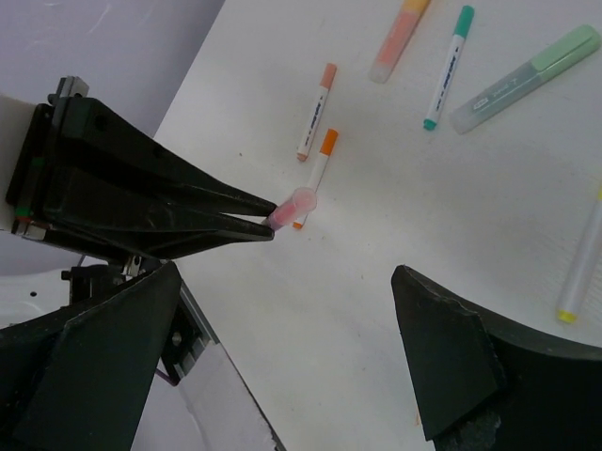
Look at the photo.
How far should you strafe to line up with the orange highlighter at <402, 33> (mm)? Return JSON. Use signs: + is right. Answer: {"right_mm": 111}
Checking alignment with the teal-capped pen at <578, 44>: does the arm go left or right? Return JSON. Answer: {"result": "right"}
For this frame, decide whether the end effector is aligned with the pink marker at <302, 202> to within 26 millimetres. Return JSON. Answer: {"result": true}
